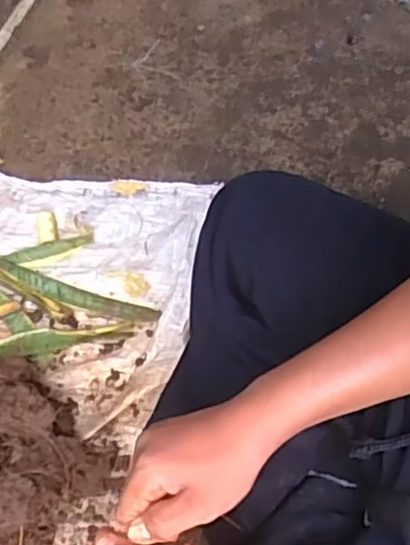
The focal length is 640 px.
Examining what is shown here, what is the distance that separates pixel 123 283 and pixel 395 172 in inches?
18.26

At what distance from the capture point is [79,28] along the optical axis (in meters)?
1.228

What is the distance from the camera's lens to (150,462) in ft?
1.483

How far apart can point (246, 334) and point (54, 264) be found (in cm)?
41.1

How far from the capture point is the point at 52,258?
2.978 feet

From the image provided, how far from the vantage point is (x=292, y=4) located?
129.4 cm

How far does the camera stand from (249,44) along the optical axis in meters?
1.202

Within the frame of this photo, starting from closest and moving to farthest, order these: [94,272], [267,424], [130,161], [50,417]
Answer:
1. [267,424]
2. [50,417]
3. [94,272]
4. [130,161]

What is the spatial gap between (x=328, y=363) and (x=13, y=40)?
985 mm

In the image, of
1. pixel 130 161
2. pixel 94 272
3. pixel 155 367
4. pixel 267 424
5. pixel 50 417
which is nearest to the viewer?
pixel 267 424

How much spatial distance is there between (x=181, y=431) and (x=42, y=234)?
20.75 inches

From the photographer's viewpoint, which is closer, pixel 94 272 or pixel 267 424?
pixel 267 424

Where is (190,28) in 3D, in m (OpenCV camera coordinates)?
(-0.030, -0.481, 1.232)

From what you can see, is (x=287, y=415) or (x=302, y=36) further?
(x=302, y=36)

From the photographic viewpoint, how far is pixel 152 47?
1186mm

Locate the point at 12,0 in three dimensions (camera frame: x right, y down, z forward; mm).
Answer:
(-383, -541, 1263)

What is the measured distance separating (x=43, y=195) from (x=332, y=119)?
0.490 m

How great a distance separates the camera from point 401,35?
1225 mm

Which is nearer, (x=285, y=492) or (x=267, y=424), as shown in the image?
(x=267, y=424)

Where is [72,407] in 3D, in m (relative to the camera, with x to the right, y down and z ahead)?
(-0.156, 0.158, 0.789)

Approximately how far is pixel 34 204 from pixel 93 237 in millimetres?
117

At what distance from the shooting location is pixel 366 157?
1.008 meters

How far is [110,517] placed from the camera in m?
0.726
